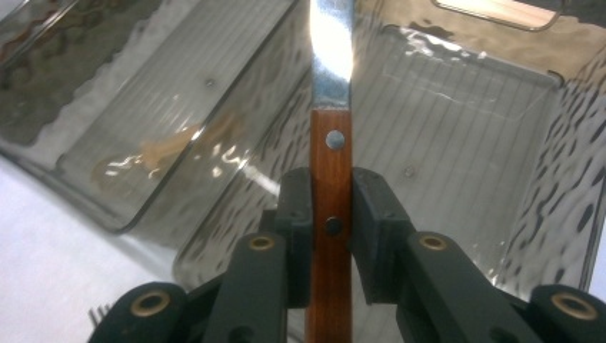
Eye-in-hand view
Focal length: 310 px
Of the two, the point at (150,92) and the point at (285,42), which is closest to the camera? point at (285,42)
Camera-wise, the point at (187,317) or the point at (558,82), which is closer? point at (187,317)
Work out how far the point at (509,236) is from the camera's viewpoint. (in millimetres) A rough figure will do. 201
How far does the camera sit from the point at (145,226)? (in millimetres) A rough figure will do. 159
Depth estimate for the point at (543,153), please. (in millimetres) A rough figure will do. 212
